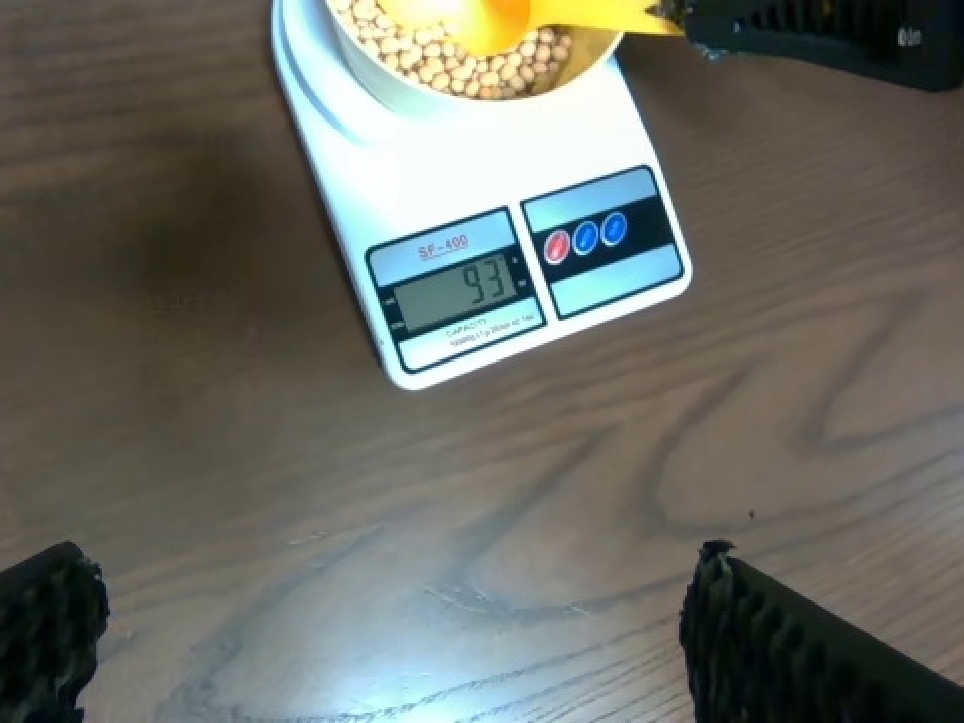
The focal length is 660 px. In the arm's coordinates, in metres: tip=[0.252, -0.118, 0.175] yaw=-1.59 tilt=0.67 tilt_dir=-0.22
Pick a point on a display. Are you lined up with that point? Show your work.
Display: pixel (470, 288)
Going straight down, the gripper lands at: (329, 527)
Gap right in the image ≈ 0.056 m
Gap up in the image ≈ 0.100 m
Image right, in the arm's axes = (cos(yaw), sin(yaw)) = (cos(-1.59), sin(-1.59)) = (-0.019, -1.000)
Image up, in the arm's axes = (-sin(yaw), cos(yaw)) = (1.000, -0.019)
Move = gap right × image right + gap up × image up = 0.056 × (-0.019, -1.000) + 0.100 × (1.000, -0.019) = (0.099, -0.058) m
Target = tip + move = (0.252, -0.118) + (0.099, -0.058) = (0.351, -0.176) m
Length of the move = √(0.099² + (-0.058)²) = 0.115 m
Lined up (within 0.02 m)? 0.115 ≥ 0.02, so no
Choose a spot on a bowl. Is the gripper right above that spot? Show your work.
Bowl: pixel (408, 99)
Going straight down, the gripper lands at: (329, 527)
Gap right in the image ≈ 0.019 m
Gap up in the image ≈ 0.152 m
Image right, in the arm's axes = (cos(yaw), sin(yaw)) = (cos(-1.59), sin(-1.59)) = (-0.019, -1.000)
Image up, in the arm's axes = (-sin(yaw), cos(yaw)) = (1.000, -0.019)
Move = gap right × image right + gap up × image up = 0.019 × (-0.019, -1.000) + 0.152 × (1.000, -0.019) = (0.152, -0.022) m
Target = tip + move = (0.252, -0.118) + (0.152, -0.022) = (0.404, -0.140) m
Length of the move = √(0.152² + (-0.022)²) = 0.154 m
Lined up (within 0.02 m)? 0.154 ≥ 0.02, so no
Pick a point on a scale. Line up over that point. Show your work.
Scale: pixel (503, 209)
Going straight down, the gripper lands at: (329, 527)
Gap right in the image ≈ 0.068 m
Gap up in the image ≈ 0.135 m
Image right, in the arm's axes = (cos(yaw), sin(yaw)) = (cos(-1.59), sin(-1.59)) = (-0.019, -1.000)
Image up, in the arm's axes = (-sin(yaw), cos(yaw)) = (1.000, -0.019)
Move = gap right × image right + gap up × image up = 0.068 × (-0.019, -1.000) + 0.135 × (1.000, -0.019) = (0.134, -0.071) m
Target = tip + move = (0.252, -0.118) + (0.134, -0.071) = (0.386, -0.189) m
Length of the move = √(0.134² + (-0.071)²) = 0.152 m
Lined up already (within 0.02 m)? 0.152 ≥ 0.02, so no
